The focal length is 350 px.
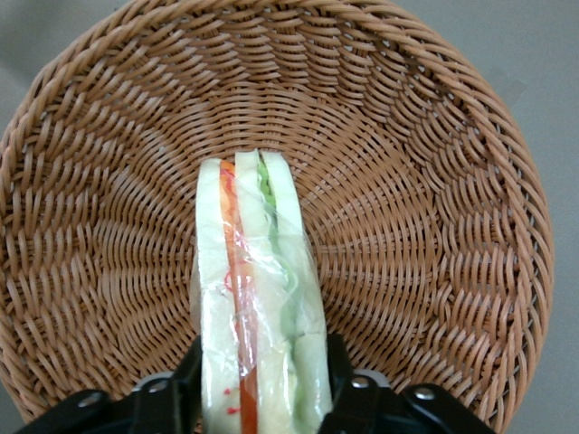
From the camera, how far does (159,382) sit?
11.4cm

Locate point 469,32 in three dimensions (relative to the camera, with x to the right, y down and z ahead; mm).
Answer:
(112, -119, 219)

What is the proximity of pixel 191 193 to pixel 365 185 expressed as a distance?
10.8 cm

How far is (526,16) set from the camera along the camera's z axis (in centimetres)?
21.6

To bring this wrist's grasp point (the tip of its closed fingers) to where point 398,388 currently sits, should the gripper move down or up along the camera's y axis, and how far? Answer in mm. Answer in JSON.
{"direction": "down", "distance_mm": 47}

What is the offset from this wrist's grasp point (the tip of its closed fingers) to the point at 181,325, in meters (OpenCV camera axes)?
(-0.059, 0.013, 0.060)

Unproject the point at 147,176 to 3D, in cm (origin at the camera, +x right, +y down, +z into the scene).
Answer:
(-9.1, -2.8, 21.9)

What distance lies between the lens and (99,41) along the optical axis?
173 mm

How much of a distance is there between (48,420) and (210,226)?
8.3 centimetres

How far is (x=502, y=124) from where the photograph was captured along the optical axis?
0.527 ft

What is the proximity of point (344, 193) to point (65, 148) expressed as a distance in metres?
0.162

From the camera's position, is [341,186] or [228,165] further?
[341,186]

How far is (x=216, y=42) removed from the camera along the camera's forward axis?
0.188 m

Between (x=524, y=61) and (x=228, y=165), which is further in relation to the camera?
(x=524, y=61)

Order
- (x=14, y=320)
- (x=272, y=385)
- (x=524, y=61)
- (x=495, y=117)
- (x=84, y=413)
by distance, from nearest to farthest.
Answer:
(x=84, y=413)
(x=272, y=385)
(x=495, y=117)
(x=14, y=320)
(x=524, y=61)

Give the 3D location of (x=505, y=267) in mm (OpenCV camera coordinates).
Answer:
(107, 23, 175)

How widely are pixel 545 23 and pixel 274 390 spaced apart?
26.0 centimetres

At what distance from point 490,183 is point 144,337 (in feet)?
0.727

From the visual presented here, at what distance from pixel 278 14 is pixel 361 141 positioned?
0.269 feet

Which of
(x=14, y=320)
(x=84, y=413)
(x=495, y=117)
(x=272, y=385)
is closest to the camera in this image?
(x=84, y=413)

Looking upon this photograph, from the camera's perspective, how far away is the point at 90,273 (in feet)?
0.742

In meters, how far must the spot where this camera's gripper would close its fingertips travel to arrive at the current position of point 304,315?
0.032

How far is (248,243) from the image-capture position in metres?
0.147

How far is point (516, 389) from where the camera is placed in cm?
16.8

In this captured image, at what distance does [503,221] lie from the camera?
0.170m

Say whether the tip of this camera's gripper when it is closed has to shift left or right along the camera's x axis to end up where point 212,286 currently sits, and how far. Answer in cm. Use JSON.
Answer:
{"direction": "left", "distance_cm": 2.0}
